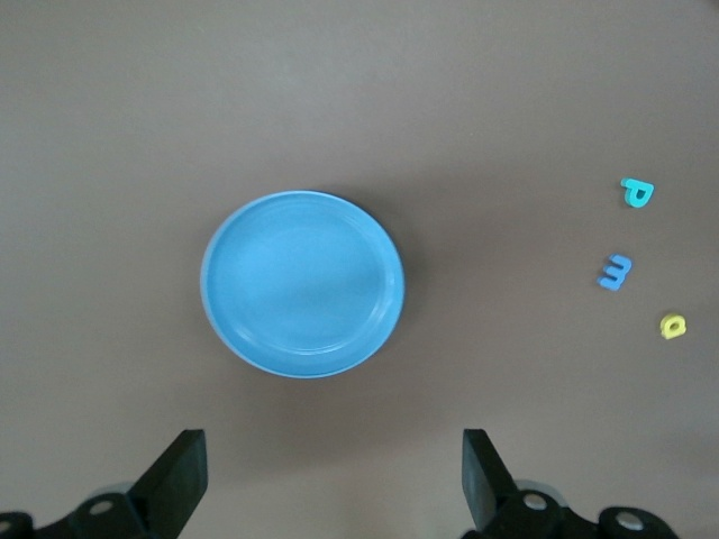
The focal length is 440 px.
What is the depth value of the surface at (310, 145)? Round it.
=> 41 centimeters
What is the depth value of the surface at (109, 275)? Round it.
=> 44 centimeters
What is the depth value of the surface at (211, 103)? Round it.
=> 40 centimeters
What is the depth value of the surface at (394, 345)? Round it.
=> 48 centimeters
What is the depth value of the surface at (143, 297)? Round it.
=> 45 centimeters
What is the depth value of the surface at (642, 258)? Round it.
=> 47 centimeters
